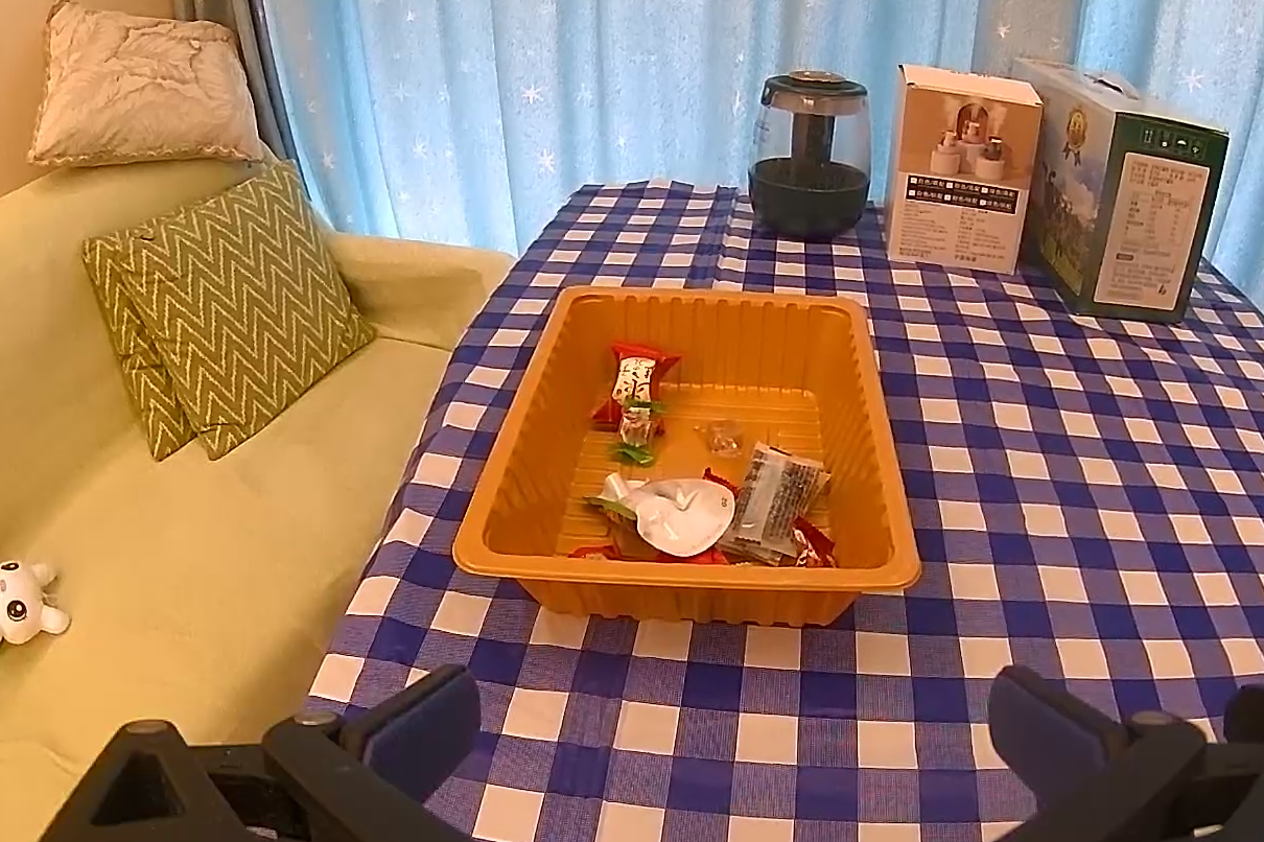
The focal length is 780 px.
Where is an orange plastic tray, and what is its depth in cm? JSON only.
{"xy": [507, 541], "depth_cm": 37.8}
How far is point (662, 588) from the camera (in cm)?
36.9
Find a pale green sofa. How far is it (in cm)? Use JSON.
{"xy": [161, 554], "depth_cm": 84.3}
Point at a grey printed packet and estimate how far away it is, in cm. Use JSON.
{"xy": [775, 495], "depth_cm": 44.4}
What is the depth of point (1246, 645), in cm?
38.8
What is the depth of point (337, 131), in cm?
121.8
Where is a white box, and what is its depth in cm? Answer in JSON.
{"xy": [963, 166], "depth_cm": 68.2}
